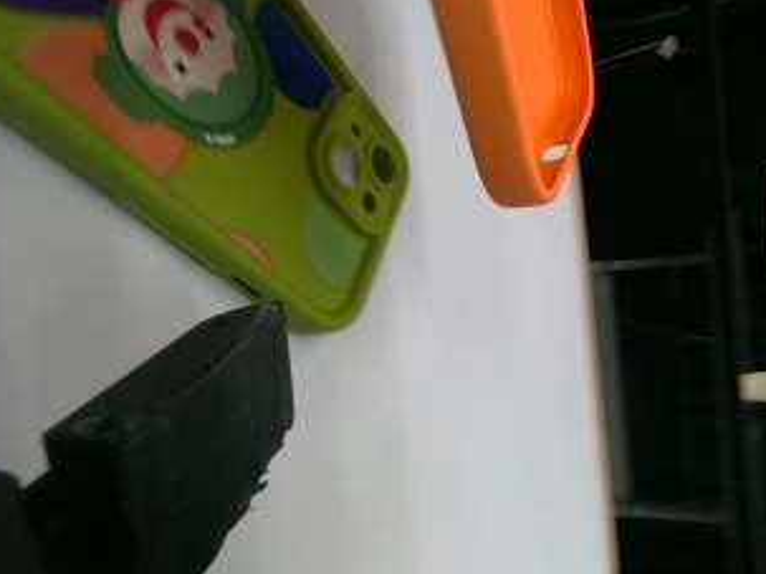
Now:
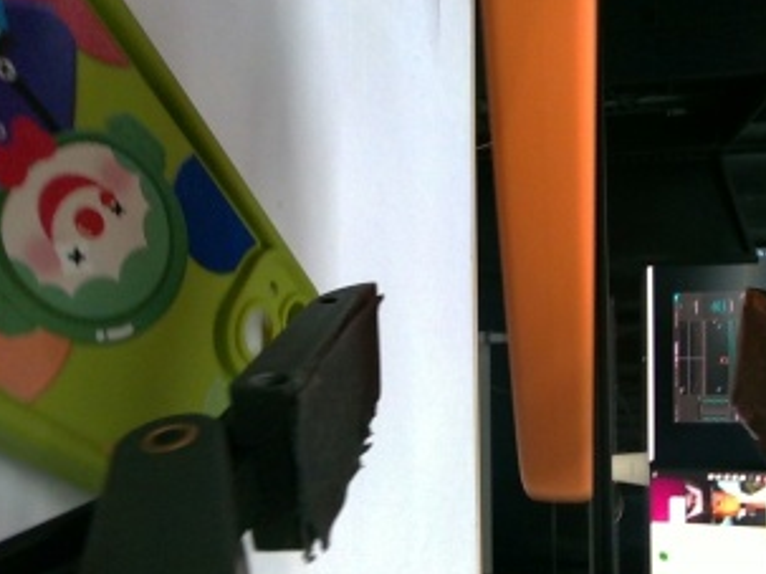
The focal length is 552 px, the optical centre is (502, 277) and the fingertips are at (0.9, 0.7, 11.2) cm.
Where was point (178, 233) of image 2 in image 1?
[263, 65]
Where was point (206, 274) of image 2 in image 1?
[292, 105]
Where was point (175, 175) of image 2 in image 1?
[255, 13]
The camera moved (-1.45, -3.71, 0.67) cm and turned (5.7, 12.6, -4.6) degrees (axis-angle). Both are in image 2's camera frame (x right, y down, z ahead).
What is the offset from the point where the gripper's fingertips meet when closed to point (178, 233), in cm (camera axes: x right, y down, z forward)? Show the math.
Match in image 1: (263, 65)
Lens distortion: small
Without the rotation = (263, 65) rotated by (-5.7, -12.6, 4.6) degrees = (132, 79)
Shift in y = 79 - 233 = -154 px
Pixels from centre = 79 - 277 = -198 px
Depth = (focal length × move down - pixels from centre × move ahead) / shift = (552 × (-3.71) - (-198) × 0.67) / (-154) = (-2047.92 - (-132.66)) / (-154) = -1915.26 / (-154) = 12.4 cm
Right of the camera = (x - centre x) × depth / focal length = (178 - 502) × 12.4 / 552 = -7.3 cm
Down from the camera = (y - centre y) × depth / focal length = (233 - 277) × 12.4 / 552 = -1.0 cm
From the fingertips = (right, down, depth) - fingertips = (-7.3, -1.0, 12.4) - (0.9, 0.7, 11.2) = (-8.2, -1.7, 1.2) cm
Between the fingers? no
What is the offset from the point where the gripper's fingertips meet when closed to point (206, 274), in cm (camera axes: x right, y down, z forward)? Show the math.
Match in image 1: (292, 105)
Lens distortion: small
Without the rotation = (292, 105) rotated by (-5.7, -12.6, 4.6) degrees = (161, 125)
Shift in y = 125 - 274 = -149 px
Pixels from centre = 125 - 277 = -152 px
Depth = (focal length × move down - pixels from centre × move ahead) / shift = (552 × (-3.71) - (-152) × 0.67) / (-149) = (-2047.92 - (-101.84)) / (-149) = -1946.08 / (-149) = 13.1 cm
Right of the camera = (x - centre x) × depth / focal length = (206 - 502) × 13.1 / 552 = -7.0 cm
Down from the camera = (y - centre y) × depth / focal length = (274 - 277) × 13.1 / 552 = -0.1 cm
From the fingertips = (right, down, depth) - fingertips = (-7.0, -0.1, 13.1) - (0.9, 0.7, 11.2) = (-7.9, -0.8, 1.9) cm
Between the fingers? no
